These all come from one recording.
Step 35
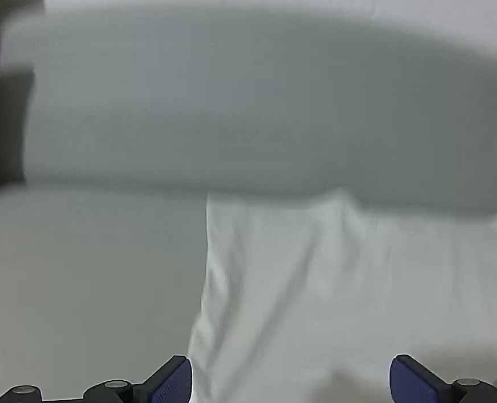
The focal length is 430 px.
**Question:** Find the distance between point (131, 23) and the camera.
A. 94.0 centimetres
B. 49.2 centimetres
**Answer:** B

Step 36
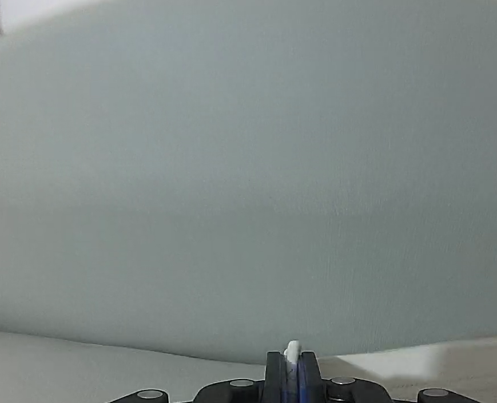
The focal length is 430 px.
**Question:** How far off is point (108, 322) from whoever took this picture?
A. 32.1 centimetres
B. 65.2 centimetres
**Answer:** A

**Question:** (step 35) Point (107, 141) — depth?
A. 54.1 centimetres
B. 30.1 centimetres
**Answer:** A

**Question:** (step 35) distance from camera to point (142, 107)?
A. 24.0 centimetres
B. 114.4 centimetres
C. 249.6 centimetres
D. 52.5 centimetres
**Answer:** D

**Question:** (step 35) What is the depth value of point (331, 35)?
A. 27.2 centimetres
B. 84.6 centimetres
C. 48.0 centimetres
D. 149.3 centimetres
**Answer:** C

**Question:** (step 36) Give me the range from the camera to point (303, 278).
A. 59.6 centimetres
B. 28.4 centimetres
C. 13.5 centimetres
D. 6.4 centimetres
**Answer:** B

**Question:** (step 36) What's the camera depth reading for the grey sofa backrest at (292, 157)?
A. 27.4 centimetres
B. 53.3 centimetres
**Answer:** A

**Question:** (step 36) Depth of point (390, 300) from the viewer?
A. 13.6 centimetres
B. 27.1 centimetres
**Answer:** B

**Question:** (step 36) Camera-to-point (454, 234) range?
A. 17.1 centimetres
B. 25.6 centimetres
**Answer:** B

